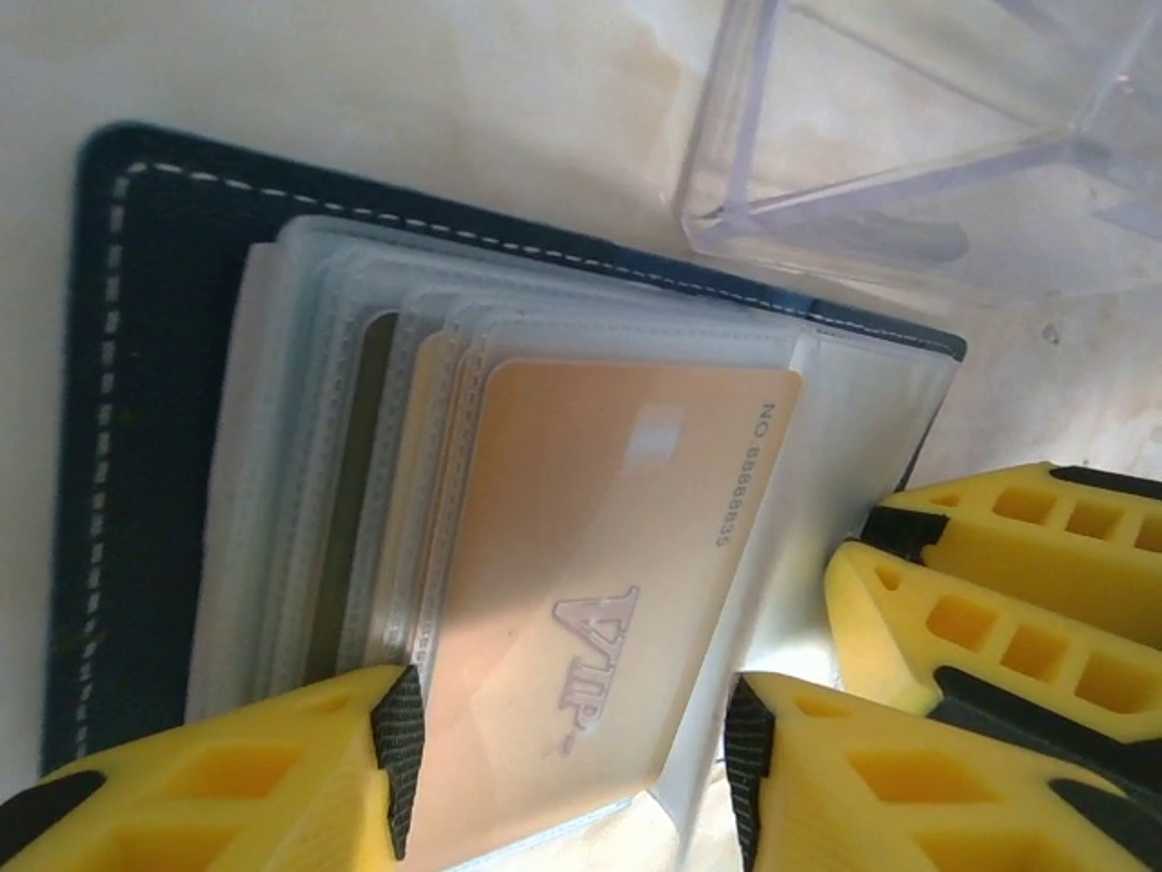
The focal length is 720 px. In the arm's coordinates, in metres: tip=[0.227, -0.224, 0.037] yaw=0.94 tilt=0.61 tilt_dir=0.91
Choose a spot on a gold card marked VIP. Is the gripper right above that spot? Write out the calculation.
Gold card marked VIP: pixel (600, 582)
Spot straight below the gripper: (535, 658)
Gap right in the image ≈ 0.011 m
Gap up in the image ≈ 0.009 m
Image right, in the arm's axes = (cos(yaw), sin(yaw)) = (cos(0.94), sin(0.94)) = (0.590, 0.808)
Image up, in the arm's axes = (-sin(yaw), cos(yaw)) = (-0.808, 0.590)
Move = gap right × image right + gap up × image up = 0.011 × (0.590, 0.808) + 0.009 × (-0.808, 0.590) = (-0.001, 0.014) m
Goal = tip + move = (0.227, -0.224) + (-0.001, 0.014) = (0.226, -0.210) m
Distance to move = √((-0.001)² + 0.014²) = 0.014 m
Lined up (within 0.02 m)? 0.014 < 0.02, so yes
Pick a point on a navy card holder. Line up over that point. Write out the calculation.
Navy card holder: pixel (164, 364)
Spot straight below the gripper: (535, 658)
Gap right in the image ≈ -0.035 m
Gap up in the image ≈ 0.048 m
Image right, in the arm's axes = (cos(yaw), sin(yaw)) = (cos(0.94), sin(0.94)) = (0.590, 0.808)
Image up, in the arm's axes = (-sin(yaw), cos(yaw)) = (-0.808, 0.590)
Move = gap right × image right + gap up × image up = -0.035 × (0.590, 0.808) + 0.048 × (-0.808, 0.590) = (-0.059, 0.000) m
Goal = tip + move = (0.227, -0.224) + (-0.059, 0.000) = (0.168, -0.224) m
Distance to move = √((-0.059)² + 0.000²) = 0.059 m
Lined up already (within 0.02 m)? 0.059 ≥ 0.02, so no
